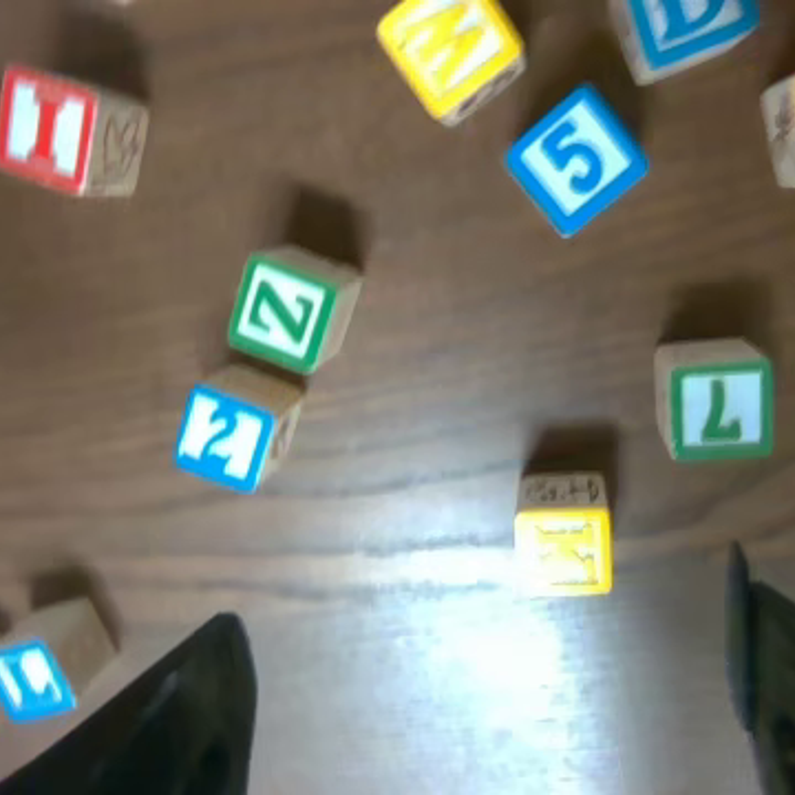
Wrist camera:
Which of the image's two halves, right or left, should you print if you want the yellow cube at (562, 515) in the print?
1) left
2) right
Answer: 2
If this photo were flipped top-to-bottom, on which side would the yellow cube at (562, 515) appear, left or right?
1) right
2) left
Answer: 1
